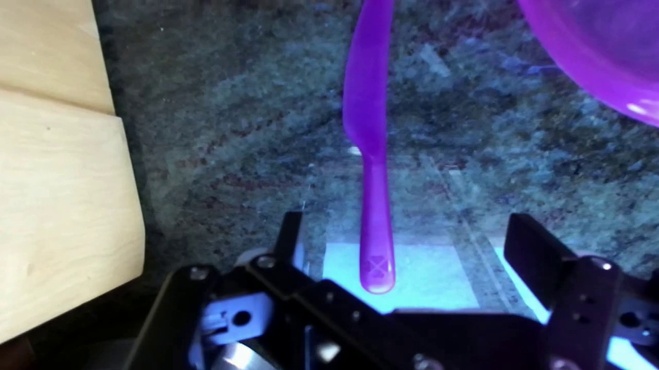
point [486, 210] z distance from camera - 0.216 m
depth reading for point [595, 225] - 0.216 m
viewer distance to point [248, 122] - 0.201 m
